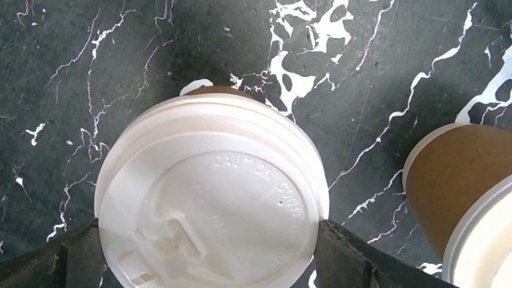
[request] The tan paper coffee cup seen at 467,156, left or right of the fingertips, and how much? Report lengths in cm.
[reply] right by 12.2 cm
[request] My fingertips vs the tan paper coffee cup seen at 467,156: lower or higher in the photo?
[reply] lower
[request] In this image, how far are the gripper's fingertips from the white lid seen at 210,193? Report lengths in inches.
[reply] roughly 0.9 in
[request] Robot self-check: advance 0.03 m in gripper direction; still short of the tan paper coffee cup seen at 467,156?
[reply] yep
